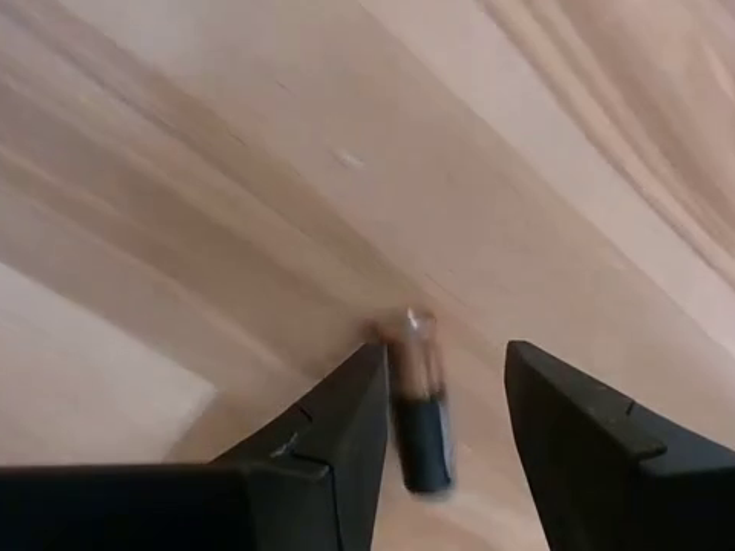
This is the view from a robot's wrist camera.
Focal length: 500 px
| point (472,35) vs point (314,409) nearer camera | point (314,409) |
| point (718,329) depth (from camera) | 5.1 inches |
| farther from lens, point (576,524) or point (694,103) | point (694,103) |
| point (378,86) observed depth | 4.1 inches |
